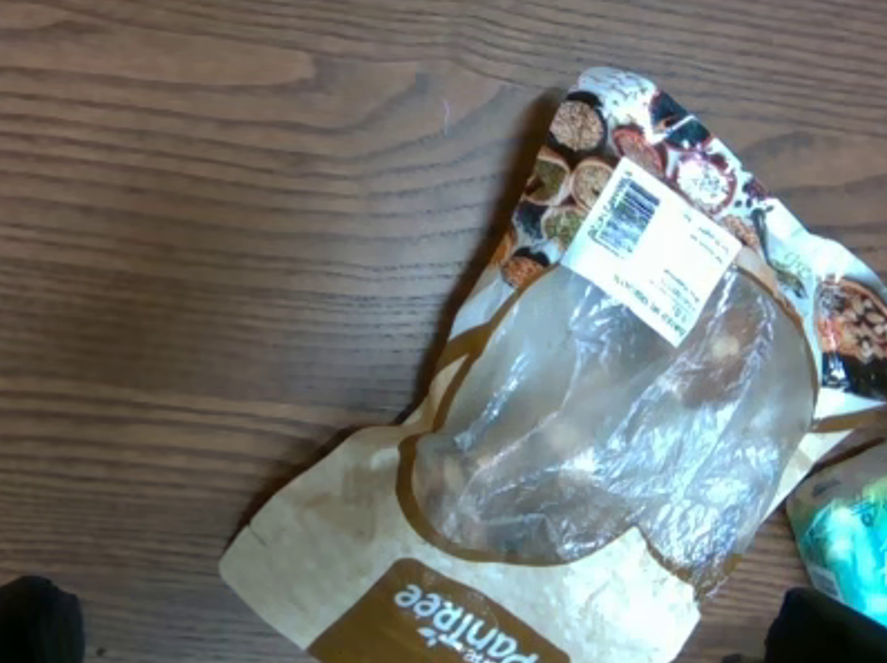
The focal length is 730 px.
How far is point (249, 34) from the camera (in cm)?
24.9
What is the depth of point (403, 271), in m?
0.26
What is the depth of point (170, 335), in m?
0.25
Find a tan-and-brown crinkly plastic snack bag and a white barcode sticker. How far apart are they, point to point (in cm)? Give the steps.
Tan-and-brown crinkly plastic snack bag: pixel (488, 559), depth ~ 22.4 cm
White barcode sticker: pixel (651, 251), depth ~ 22.1 cm
Gap across the image ~ 10.7 cm
Depth gap = 22.4 - 22.1 = 0.3 cm
Distance = sqrt(gap across the image**2 + depth gap**2) = sqrt(10.7**2 + 0.3**2) = 10.7 cm
